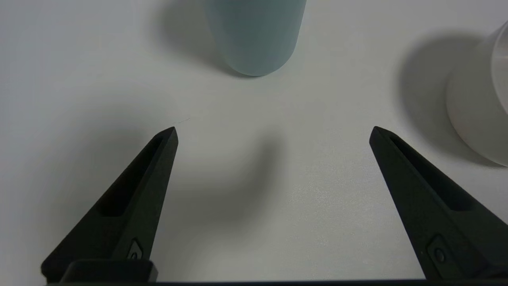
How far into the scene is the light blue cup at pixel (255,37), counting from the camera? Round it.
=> About 16 centimeters.
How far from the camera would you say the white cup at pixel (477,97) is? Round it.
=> About 16 centimeters.
